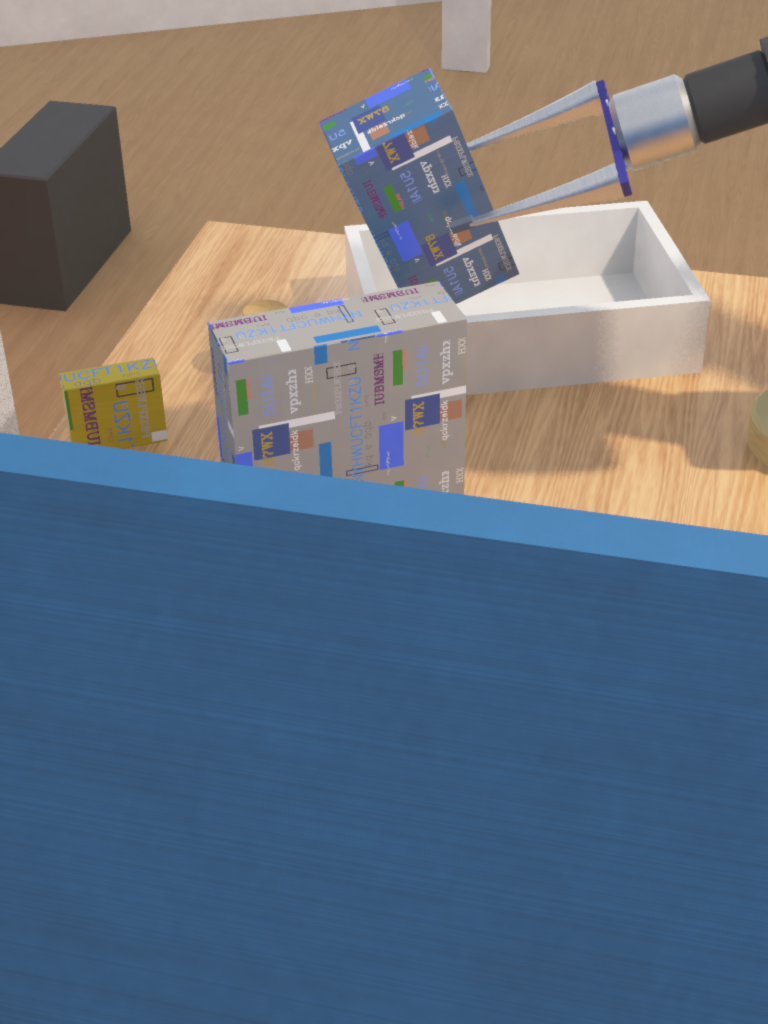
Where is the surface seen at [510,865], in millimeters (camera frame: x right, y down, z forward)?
(44, 124, 558)

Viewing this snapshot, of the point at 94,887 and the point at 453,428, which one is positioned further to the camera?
the point at 453,428

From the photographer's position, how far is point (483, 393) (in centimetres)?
143.1

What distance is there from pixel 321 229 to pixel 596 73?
1.095 m

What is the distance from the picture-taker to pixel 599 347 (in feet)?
4.659

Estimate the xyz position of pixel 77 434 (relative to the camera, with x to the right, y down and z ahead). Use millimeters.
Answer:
(-259, -66, 1347)

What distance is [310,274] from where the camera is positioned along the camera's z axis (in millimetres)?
1613

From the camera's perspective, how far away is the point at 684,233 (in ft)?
11.176

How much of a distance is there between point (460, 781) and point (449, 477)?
0.662 m

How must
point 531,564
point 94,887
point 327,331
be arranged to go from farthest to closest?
point 327,331
point 94,887
point 531,564

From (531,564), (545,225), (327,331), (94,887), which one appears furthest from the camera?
(545,225)

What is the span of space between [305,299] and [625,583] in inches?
44.68

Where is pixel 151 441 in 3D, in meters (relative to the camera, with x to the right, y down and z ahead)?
(-0.200, -0.061, 1.373)

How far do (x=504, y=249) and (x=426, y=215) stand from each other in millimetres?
74

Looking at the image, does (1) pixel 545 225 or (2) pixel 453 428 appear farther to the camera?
(1) pixel 545 225

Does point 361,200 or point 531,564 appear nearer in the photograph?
point 531,564

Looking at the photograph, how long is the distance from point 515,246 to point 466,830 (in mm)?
1079

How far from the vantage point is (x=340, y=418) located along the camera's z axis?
1.127 meters

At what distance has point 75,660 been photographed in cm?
54.9

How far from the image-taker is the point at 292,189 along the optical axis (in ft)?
11.835

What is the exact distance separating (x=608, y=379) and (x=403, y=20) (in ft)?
10.707

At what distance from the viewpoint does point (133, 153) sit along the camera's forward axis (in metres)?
3.776

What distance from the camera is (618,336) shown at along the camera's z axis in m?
1.416
